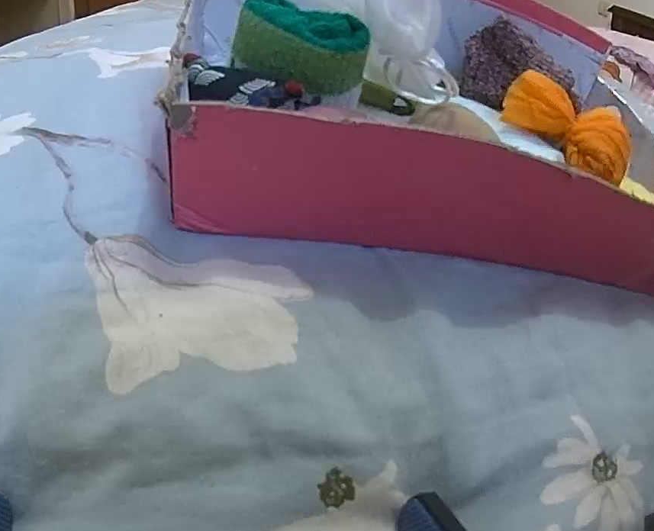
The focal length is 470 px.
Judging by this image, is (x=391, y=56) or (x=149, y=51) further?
(x=149, y=51)

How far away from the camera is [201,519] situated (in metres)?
0.085

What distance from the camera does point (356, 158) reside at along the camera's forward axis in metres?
0.139

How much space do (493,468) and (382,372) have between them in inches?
1.62

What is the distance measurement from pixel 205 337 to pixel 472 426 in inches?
3.05

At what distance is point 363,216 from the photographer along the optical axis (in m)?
0.157

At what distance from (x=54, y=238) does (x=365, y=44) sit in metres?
0.124

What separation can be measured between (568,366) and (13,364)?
17.2 cm

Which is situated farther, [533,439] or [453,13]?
[453,13]

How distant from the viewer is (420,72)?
16.9 cm

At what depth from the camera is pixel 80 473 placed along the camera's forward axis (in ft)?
0.270

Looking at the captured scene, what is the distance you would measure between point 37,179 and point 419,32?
14.5cm

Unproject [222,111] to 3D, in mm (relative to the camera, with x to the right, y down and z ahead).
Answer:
(-27, -44, 123)

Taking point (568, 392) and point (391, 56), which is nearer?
point (568, 392)

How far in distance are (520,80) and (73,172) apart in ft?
0.684

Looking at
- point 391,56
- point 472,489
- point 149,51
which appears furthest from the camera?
point 149,51

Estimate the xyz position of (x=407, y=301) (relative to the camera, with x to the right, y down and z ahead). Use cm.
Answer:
(2.6, 1.1, 14.8)

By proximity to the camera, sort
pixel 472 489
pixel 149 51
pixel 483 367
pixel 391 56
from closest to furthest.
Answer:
pixel 472 489 → pixel 483 367 → pixel 391 56 → pixel 149 51

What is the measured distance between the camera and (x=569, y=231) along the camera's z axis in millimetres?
170

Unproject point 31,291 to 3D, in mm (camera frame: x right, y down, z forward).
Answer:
(-82, 5, 112)

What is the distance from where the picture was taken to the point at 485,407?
0.126 meters

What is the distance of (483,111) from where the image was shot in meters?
0.221

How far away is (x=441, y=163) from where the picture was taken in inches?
5.64
